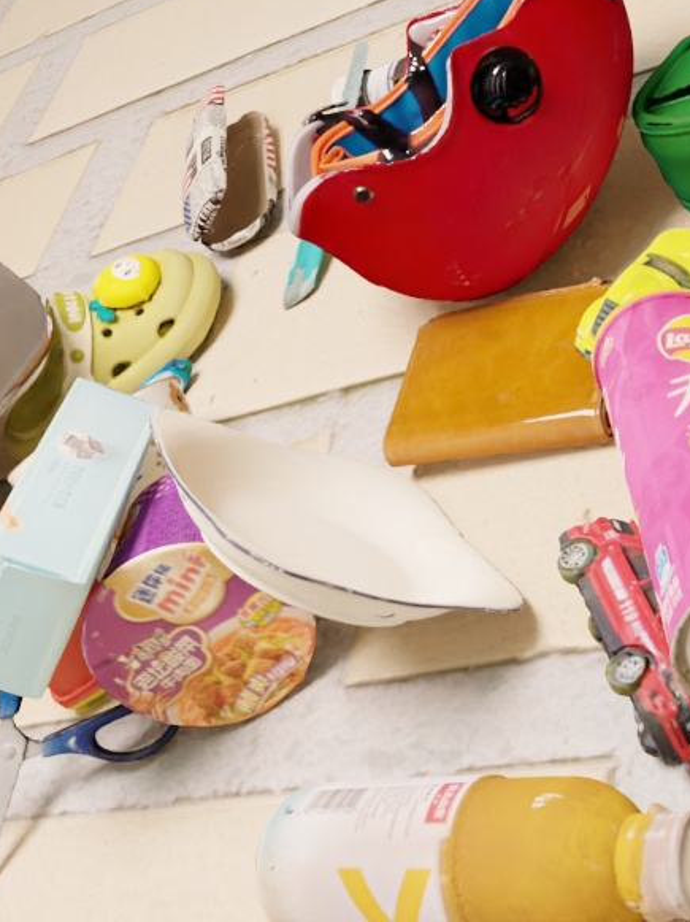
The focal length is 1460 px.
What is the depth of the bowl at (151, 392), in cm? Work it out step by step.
Edge pixels: (8, 483), (192, 364)
Physical span ≈ 13.1 cm
Span in pixels = √((192 - 8)² + (483 - 364)²) = 219 px
Depth = focal length · physical span / span in pixels = 1460 · 13.1 / 219 = 87.3 cm
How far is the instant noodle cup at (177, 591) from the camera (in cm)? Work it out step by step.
Edge pixels: (131, 510), (304, 680)
Physical span ≈ 12.4 cm
Span in pixels = √((304 - 131)² + (680 - 510)²) = 243 px
Depth = focal length · physical span / span in pixels = 1460 · 12.4 / 243 = 74.5 cm
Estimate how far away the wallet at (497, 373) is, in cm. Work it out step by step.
Edge pixels: (384, 433), (610, 433)
Physical span ≈ 12.2 cm
Span in pixels = 610 - 384 = 226 px
Depth = focal length · physical span / span in pixels = 1460 · 12.2 / 226 = 78.8 cm
